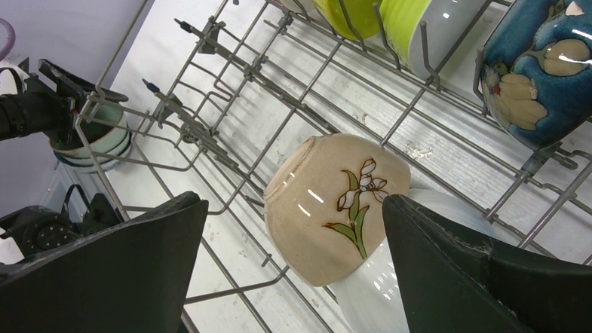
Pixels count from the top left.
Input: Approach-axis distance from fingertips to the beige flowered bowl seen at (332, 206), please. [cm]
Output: 2.3
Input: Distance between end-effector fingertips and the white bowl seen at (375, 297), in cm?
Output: 8.9
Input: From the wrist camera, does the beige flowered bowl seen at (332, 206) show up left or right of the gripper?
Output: right
